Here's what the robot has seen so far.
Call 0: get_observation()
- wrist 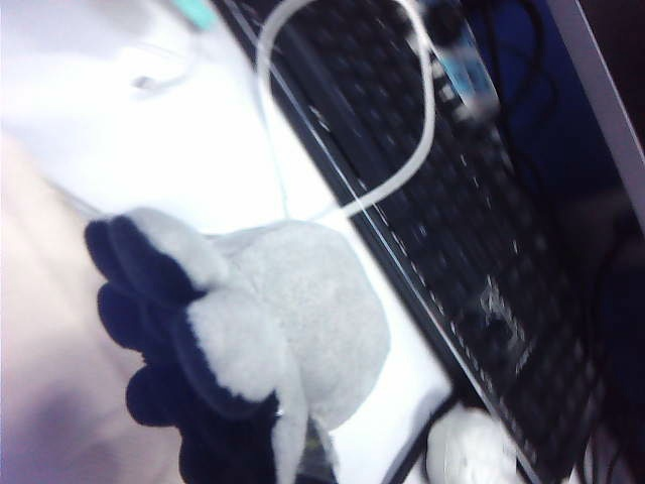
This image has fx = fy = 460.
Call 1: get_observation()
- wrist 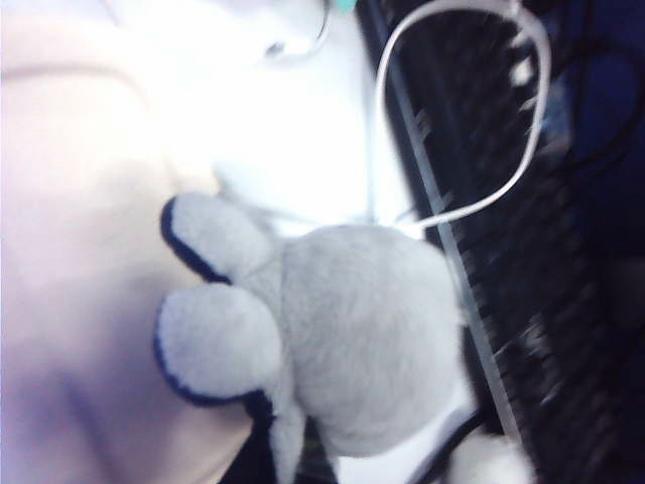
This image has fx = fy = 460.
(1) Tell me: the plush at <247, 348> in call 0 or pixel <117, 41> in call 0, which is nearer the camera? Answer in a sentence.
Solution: Comparing how far the plush at <247, 348> in call 0 and pixel <117, 41> in call 0 are from the camera, the nearer is the plush at <247, 348> in call 0.
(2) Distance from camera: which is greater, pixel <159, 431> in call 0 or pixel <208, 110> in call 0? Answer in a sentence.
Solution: Of pixel <159, 431> in call 0 and pixel <208, 110> in call 0, the more distant from the viewpoint is pixel <208, 110> in call 0.
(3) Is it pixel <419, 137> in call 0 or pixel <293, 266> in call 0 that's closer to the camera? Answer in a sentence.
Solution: Measured from the camera, the closer of pixel <419, 137> in call 0 and pixel <293, 266> in call 0 is pixel <293, 266> in call 0.
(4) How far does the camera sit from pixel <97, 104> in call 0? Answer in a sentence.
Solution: The scene depth at pixel <97, 104> in call 0 is 22.4 cm.
